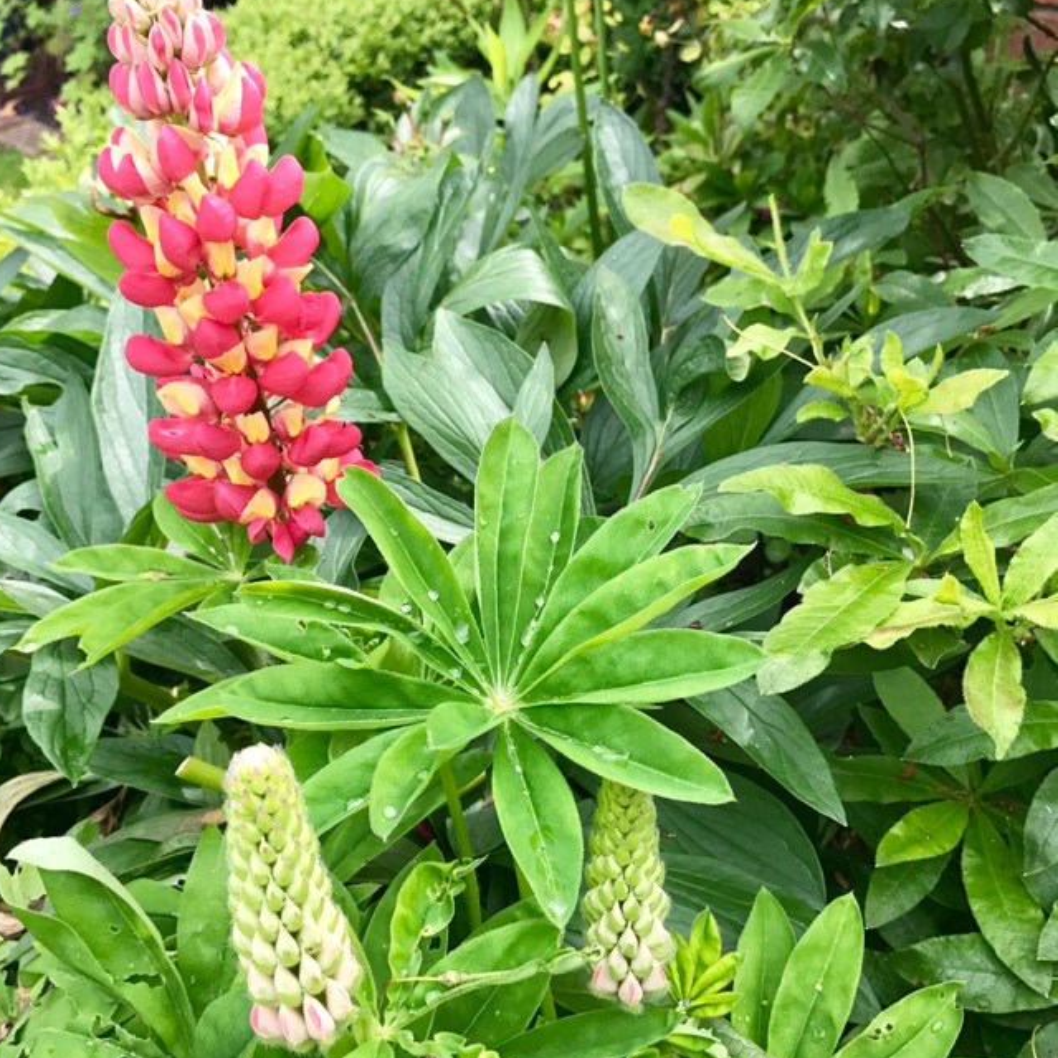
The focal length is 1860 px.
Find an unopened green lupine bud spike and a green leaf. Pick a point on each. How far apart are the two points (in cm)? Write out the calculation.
Unopened green lupine bud spike: at (285, 908), depth ≈ 54.9 cm
Green leaf: at (318, 700), depth ≈ 61.0 cm
Gap in the image plane ≈ 5.4 cm
Depth gap = 61.0 − 54.9 = 6.1 cm
Distance = √(gap in the image plane² + depth gap²) = √(5.4² + 6.1²) = 8.1 cm
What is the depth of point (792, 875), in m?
0.688
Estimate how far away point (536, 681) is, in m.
0.615
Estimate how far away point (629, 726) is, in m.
0.597
